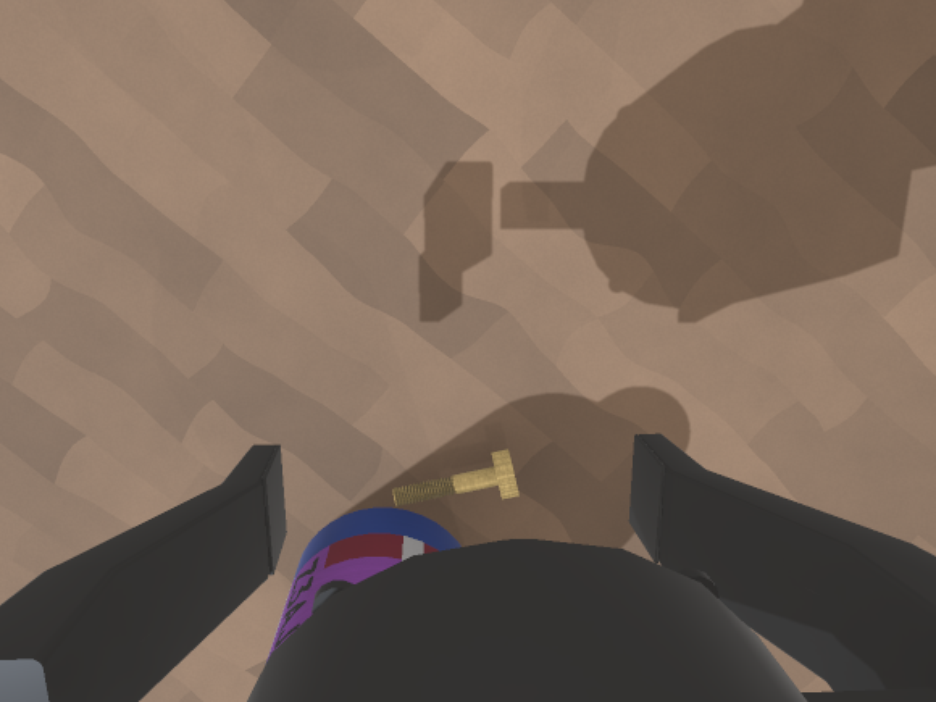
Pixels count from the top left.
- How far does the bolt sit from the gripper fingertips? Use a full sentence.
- Distance from the claw tips to the bolt is estimated at 2.8 in.
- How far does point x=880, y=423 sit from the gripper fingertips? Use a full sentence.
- Distance from the claw tips to point x=880, y=423 is estimated at 6.0 in.
